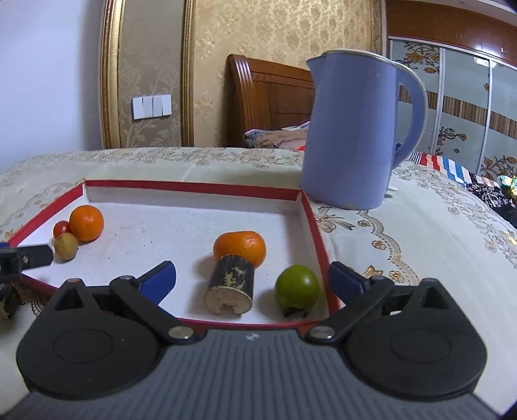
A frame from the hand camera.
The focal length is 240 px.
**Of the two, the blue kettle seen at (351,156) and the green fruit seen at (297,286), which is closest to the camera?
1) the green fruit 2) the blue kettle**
1)

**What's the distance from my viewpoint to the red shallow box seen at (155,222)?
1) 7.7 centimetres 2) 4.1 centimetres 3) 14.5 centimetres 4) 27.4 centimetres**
4)

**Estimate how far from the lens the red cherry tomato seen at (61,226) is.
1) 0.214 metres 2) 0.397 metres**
1)

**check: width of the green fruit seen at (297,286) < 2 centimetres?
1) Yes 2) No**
2)

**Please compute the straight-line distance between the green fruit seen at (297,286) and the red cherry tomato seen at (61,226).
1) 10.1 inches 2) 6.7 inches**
1)

